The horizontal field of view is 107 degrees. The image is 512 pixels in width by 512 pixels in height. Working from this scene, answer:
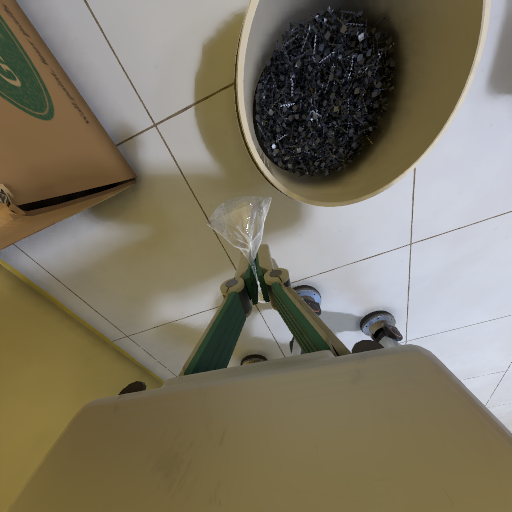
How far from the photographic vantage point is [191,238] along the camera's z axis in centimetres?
40.2

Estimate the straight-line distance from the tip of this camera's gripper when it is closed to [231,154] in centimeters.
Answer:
24.1

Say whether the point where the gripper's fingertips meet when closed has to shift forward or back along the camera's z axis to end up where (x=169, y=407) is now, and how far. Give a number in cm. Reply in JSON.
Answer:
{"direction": "back", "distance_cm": 12.6}

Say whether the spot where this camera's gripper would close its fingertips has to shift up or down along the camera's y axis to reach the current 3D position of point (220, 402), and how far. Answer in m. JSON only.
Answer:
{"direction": "down", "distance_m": 0.027}

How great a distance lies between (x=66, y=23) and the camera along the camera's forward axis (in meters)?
0.239

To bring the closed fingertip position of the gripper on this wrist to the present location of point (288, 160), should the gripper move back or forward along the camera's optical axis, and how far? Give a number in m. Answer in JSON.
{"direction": "forward", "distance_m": 0.101}

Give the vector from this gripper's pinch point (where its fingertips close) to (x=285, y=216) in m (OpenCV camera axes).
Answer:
(0.060, -0.089, 0.213)

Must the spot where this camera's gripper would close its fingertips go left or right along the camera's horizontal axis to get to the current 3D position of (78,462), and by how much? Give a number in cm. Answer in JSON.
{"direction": "left", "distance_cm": 3.9}

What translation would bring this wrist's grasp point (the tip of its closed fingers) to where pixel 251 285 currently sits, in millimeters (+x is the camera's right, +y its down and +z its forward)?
(-4, 13, -40)

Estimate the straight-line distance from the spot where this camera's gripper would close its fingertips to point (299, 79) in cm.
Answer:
23.6

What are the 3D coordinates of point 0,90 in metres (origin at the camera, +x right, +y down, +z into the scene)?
(-0.239, -0.155, 0.175)

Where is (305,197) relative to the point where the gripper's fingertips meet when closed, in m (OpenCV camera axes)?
(0.056, -0.074, 0.040)

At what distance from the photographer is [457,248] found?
443mm

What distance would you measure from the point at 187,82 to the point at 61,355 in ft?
2.131

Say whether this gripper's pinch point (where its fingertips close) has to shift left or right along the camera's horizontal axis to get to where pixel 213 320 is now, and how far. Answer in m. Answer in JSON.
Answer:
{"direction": "left", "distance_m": 0.023}

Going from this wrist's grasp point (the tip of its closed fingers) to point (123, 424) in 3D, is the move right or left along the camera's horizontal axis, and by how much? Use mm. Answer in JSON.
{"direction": "left", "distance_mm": 33}

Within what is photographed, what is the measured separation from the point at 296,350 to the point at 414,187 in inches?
15.15

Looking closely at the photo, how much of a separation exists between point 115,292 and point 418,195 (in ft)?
2.356

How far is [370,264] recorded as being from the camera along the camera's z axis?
45.7cm

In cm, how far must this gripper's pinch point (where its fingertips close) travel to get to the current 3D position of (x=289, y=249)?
26.6
